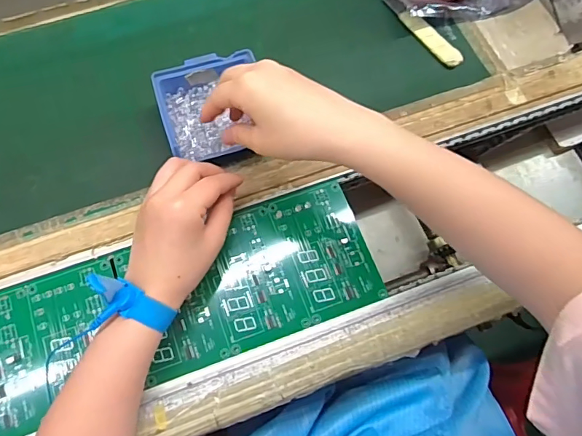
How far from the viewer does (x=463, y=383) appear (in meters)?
0.548

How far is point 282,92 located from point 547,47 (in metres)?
0.363

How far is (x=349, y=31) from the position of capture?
518 mm

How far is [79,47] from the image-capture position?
474mm

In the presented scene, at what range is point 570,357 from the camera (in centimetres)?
32.7

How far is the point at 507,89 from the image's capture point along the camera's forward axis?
1.640 feet

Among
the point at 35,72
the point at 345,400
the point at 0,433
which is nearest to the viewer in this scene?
the point at 0,433

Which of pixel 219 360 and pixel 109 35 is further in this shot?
pixel 109 35

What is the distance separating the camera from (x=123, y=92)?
46.7 centimetres

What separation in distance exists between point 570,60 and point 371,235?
28.8 centimetres

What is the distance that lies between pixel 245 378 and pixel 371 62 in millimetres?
359

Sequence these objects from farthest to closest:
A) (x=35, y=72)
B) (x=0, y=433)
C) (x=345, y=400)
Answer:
(x=345, y=400) → (x=35, y=72) → (x=0, y=433)

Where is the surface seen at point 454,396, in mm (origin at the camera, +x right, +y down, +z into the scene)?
(179, 197, 525)

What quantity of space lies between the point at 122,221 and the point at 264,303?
0.506ft

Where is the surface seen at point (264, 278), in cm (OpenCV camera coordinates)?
(-2.7, 5.6, 42.5)

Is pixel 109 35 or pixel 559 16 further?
pixel 559 16

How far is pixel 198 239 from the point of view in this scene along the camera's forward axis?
0.350 meters

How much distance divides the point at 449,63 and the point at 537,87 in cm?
9.5

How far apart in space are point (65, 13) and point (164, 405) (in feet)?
1.414

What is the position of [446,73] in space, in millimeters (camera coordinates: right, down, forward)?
(168, -160, 507)

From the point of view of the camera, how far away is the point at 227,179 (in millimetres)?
374

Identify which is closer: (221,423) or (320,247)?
(221,423)

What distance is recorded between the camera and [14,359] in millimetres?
382
